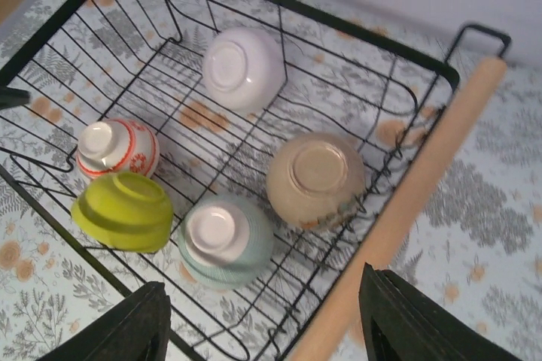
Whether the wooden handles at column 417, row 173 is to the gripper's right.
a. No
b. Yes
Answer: b
